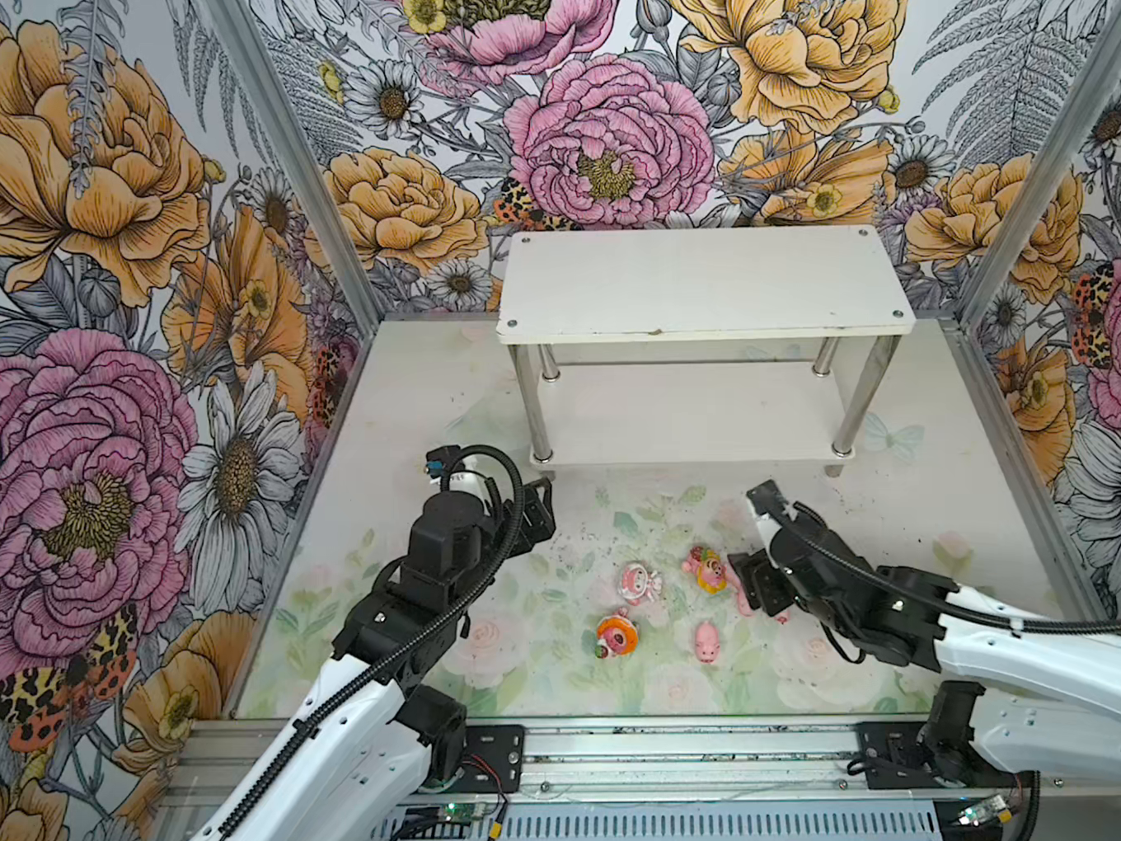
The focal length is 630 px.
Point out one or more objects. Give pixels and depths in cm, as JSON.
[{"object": "white two-tier shelf", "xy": [746, 345], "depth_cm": 117.0}, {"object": "pink pig toy front", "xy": [707, 641], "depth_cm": 82.3}]
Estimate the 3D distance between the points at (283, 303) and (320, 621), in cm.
47.2
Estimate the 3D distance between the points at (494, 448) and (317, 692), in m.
0.249
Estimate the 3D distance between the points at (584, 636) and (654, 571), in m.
0.127
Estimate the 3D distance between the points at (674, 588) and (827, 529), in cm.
35.3
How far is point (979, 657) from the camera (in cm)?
52.8
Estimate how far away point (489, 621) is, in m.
0.861
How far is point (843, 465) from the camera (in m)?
0.996
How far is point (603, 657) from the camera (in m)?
0.799
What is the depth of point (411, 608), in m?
0.567
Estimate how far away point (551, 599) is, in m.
0.878
